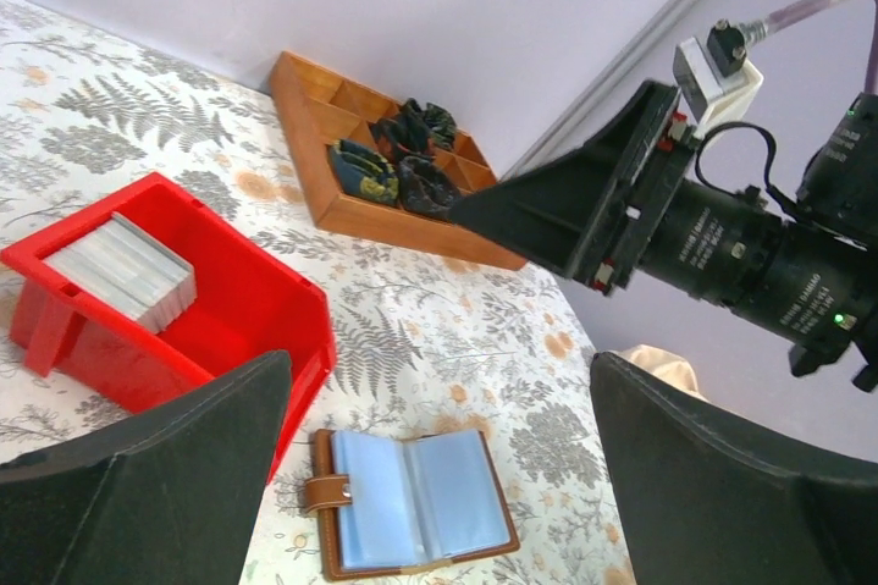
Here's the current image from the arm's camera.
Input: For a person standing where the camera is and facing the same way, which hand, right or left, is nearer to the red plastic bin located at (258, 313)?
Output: left
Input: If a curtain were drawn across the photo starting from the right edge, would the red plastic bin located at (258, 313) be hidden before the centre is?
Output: no
